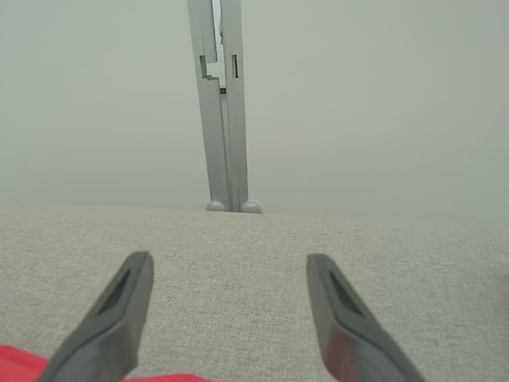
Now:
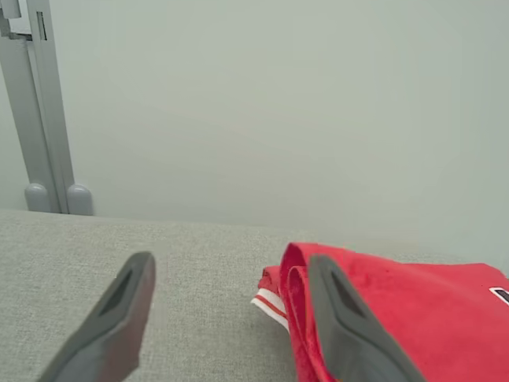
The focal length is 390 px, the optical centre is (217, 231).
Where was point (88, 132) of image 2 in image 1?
[264, 154]
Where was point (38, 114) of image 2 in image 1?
[224, 141]
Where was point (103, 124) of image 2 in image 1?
[278, 146]
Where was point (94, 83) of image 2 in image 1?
[273, 110]
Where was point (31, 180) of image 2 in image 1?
[212, 198]
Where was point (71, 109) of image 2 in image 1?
[252, 135]
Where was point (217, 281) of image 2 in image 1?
[432, 262]
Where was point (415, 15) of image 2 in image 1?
out of view
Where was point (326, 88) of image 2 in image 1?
[506, 96]
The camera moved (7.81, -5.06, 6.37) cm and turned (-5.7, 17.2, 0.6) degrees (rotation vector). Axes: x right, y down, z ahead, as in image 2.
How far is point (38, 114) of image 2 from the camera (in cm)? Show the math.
Same point in image 1: (224, 141)
Lens distortion: small
With the camera's turn undone = (224, 141) rotated by (5.7, -17.2, -0.6) degrees = (101, 95)
Disparity in x = 101 − 38 = 63 px
Pixels from centre = 101 − 217 = -116 px
Depth = (focal length × move right − pixels from centre × move ahead) ÷ disparity = (390 × 7.81 − (-116) × 6.37) ÷ 63 = (3045.9 − (-738.92)) ÷ 63 = 3784.82 ÷ 63 = 60.1 cm
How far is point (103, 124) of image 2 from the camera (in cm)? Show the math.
Same point in image 1: (278, 146)
Lens distortion: small
With the camera's turn undone = (278, 146) rotated by (5.7, -17.2, -0.6) degrees = (159, 104)
Disparity in x = 159 − 103 = 56 px
Pixels from centre = 159 − 217 = -58 px
Depth = (focal length × move right − pixels from centre × move ahead) ÷ disparity = (390 × 7.81 − (-58) × 6.37) ÷ 56 = (3045.9 − (-369.46)) ÷ 56 = 3415.36 ÷ 56 = 61.0 cm
